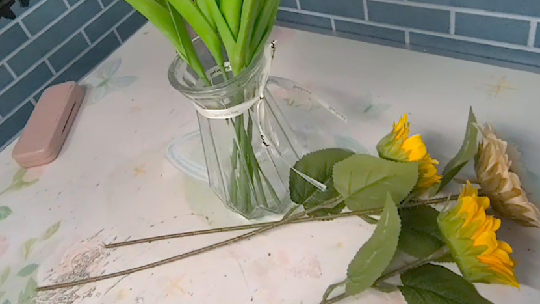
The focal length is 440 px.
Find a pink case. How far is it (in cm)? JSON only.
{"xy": [46, 131], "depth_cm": 69.3}
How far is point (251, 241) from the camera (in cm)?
48.4
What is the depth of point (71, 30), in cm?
84.7
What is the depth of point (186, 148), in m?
0.61
